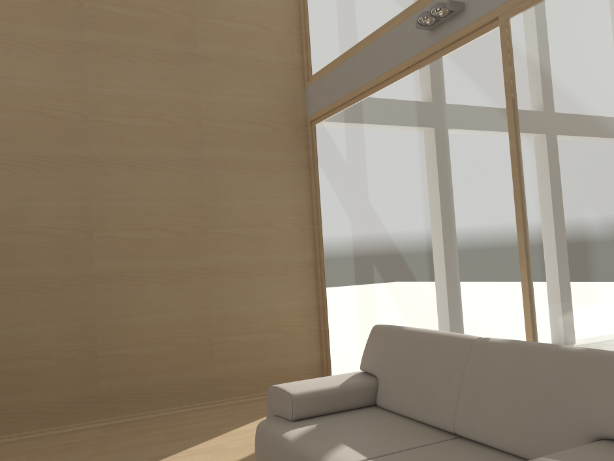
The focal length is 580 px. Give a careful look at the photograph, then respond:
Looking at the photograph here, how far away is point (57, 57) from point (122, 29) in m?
0.62

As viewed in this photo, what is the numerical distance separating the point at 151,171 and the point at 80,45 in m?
1.22

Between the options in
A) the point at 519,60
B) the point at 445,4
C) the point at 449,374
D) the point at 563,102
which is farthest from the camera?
the point at 445,4

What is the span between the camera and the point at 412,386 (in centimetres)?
289

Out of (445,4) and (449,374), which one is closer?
(449,374)

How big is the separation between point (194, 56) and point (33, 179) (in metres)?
1.83

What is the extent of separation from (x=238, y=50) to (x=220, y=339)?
2.76m

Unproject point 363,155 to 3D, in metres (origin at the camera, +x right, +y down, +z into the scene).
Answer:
(0.49, -0.65, 4.98)

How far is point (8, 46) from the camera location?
4699mm

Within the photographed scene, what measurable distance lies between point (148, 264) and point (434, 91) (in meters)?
2.79

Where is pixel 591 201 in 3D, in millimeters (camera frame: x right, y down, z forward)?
(1462, -149, 2988)

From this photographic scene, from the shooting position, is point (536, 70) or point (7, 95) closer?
point (536, 70)

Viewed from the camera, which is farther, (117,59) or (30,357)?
(117,59)

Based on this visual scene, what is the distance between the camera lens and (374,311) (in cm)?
490

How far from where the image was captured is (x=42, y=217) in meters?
4.71

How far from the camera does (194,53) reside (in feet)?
17.7

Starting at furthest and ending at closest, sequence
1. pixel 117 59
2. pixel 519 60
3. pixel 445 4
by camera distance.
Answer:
pixel 117 59
pixel 445 4
pixel 519 60

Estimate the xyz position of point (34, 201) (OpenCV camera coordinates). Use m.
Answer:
(-2.22, -0.24, 4.69)

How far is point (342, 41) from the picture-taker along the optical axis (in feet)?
17.2

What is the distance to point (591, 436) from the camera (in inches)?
78.6

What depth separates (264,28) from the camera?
573cm

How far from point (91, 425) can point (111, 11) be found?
3549 millimetres

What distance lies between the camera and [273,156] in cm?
567
